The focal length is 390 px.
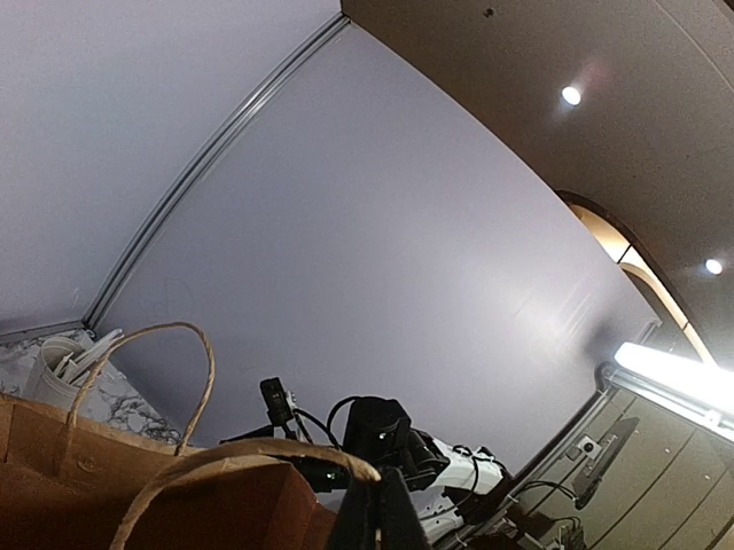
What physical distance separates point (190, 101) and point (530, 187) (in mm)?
706

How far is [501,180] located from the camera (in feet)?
2.548

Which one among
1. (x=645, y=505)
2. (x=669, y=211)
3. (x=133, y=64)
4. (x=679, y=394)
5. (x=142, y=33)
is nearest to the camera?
(x=142, y=33)

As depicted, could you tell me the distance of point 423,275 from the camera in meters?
0.783

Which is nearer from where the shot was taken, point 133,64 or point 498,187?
point 133,64

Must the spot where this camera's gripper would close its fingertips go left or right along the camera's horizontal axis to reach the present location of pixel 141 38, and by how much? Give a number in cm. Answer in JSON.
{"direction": "left", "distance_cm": 32.3}

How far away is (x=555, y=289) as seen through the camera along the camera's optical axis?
2.564 feet

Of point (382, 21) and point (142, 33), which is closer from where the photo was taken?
point (142, 33)

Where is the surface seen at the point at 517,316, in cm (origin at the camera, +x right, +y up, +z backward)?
(30.5, -7.3, -78.4)

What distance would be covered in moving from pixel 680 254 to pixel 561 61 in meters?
1.506

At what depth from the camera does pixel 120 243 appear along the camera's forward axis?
72.4 centimetres

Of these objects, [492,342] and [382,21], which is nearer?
[492,342]

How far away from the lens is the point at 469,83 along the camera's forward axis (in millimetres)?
2282

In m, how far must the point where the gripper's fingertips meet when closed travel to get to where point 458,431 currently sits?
0.771

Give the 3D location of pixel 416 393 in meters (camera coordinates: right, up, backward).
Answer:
(0.090, -0.233, -0.789)

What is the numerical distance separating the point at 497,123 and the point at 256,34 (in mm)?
2261

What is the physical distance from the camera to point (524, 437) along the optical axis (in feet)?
2.590

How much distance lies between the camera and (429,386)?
31.05 inches

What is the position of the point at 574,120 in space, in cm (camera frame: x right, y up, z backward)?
(115.6, 93.5, -190.5)

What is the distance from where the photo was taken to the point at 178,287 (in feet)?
2.582

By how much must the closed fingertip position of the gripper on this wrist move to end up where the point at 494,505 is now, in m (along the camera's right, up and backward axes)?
(0.205, -0.329, -0.473)

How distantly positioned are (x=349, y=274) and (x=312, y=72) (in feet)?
1.510

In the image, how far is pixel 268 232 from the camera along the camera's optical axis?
782 mm

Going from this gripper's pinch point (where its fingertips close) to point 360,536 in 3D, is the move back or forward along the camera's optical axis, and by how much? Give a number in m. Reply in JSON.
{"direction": "back", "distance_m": 0.030}

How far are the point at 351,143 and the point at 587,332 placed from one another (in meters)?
0.668

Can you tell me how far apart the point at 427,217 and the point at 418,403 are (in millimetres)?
391

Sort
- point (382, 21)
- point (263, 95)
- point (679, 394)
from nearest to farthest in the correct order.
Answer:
1. point (679, 394)
2. point (263, 95)
3. point (382, 21)
